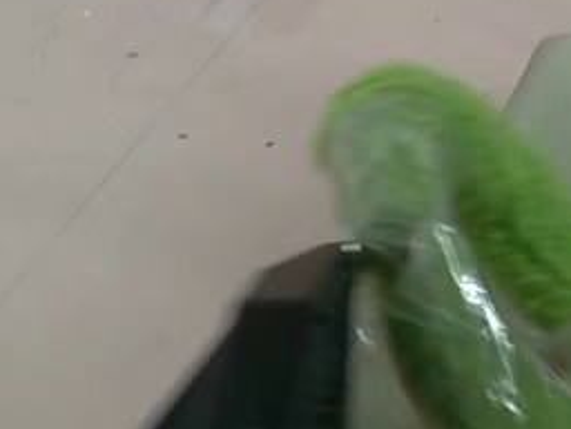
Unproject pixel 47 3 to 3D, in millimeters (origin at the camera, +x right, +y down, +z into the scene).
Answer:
(-142, -129, 561)

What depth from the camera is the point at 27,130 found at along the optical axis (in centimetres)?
45.8

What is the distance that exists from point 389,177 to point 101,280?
0.277 m

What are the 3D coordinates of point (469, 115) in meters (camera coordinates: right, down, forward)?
(0.024, -0.013, 0.111)

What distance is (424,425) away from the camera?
0.316ft

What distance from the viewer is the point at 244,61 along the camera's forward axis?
1.589ft

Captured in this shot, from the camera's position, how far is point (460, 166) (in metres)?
0.107

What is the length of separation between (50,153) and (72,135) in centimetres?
1.6

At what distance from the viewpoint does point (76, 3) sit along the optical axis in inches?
21.94

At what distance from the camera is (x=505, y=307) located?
0.097 metres

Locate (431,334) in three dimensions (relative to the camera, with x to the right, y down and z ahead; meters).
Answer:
(0.017, 0.013, 0.097)

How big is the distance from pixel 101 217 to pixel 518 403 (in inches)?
12.86

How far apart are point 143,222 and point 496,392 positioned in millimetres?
313

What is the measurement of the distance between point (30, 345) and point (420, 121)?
27.1 cm

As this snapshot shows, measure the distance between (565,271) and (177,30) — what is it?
0.446m

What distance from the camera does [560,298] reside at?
96mm

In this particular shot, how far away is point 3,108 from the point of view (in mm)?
476

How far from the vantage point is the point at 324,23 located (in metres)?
0.508
